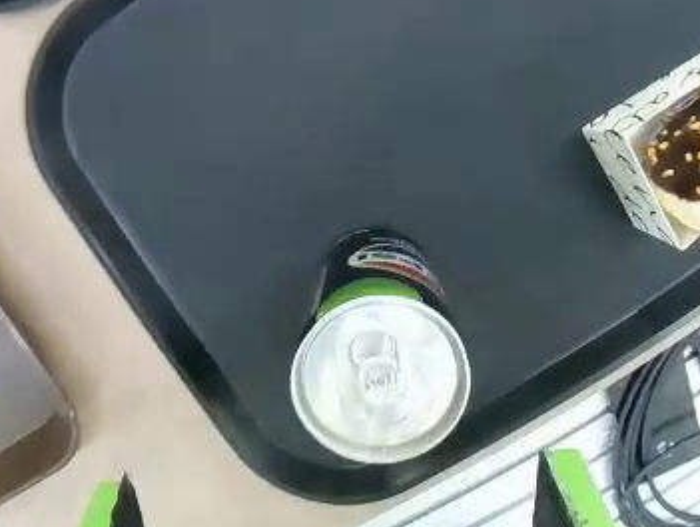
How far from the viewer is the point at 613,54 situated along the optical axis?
0.30 meters

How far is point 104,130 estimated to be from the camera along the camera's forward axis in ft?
1.00

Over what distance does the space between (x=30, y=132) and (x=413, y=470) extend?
24.2 cm

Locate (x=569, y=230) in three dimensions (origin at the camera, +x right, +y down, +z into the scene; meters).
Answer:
(0.099, -0.015, 0.315)

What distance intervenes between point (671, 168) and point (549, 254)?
3.17 inches

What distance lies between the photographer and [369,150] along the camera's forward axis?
308mm

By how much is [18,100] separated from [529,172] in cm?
23.6

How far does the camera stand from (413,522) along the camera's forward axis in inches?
20.06

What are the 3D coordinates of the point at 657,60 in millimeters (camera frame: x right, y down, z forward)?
(138, -91, 296)

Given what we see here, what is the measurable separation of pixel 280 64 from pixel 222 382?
0.15m

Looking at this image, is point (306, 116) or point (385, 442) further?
point (306, 116)

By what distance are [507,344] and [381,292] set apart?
137 mm

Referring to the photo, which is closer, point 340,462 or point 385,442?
point 385,442

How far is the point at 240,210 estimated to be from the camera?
12.38 inches

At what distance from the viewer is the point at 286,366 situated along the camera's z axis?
33.1 cm

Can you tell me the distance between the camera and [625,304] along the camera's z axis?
0.32 meters

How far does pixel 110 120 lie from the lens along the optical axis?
30.5cm

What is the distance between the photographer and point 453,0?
0.959 feet

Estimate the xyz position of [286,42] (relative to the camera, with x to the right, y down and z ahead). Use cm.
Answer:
(-2.7, -9.5, 29.8)

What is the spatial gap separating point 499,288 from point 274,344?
106 mm
